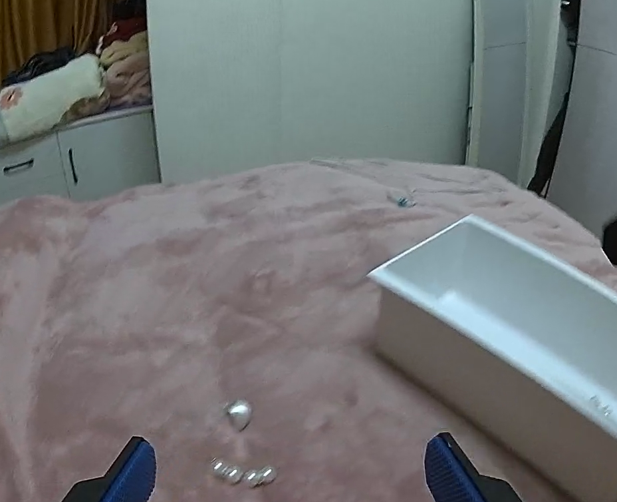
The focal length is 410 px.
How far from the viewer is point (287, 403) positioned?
32.0 cm

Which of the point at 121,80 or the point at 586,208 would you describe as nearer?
the point at 121,80

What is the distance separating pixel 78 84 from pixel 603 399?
1617 millimetres

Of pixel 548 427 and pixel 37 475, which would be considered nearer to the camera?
pixel 37 475

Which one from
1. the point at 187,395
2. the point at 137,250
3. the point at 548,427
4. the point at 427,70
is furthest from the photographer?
the point at 427,70

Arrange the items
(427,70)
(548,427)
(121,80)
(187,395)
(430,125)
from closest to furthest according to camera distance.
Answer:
(548,427)
(187,395)
(121,80)
(427,70)
(430,125)

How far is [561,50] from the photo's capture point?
1552mm

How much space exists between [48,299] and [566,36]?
2.239 m

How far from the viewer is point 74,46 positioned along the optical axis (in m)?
1.435

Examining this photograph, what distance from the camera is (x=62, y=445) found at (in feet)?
0.791

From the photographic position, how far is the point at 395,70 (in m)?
1.386

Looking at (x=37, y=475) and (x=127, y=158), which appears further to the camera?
(x=127, y=158)

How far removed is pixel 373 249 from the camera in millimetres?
536

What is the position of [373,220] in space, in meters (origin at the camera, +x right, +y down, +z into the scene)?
(0.096, -0.046, 0.598)

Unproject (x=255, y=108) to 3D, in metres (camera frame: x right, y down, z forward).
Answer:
(-0.158, -0.456, 1.230)

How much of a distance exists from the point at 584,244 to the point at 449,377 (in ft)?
1.546

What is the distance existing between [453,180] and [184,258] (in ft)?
1.875

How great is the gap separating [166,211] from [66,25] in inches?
61.66

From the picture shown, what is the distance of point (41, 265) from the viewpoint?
1.483ft

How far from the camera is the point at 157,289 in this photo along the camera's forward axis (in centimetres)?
42.8

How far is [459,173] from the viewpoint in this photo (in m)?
0.852

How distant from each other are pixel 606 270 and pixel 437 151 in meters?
1.180

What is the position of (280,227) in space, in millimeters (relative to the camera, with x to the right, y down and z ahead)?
(-39, -34, 578)
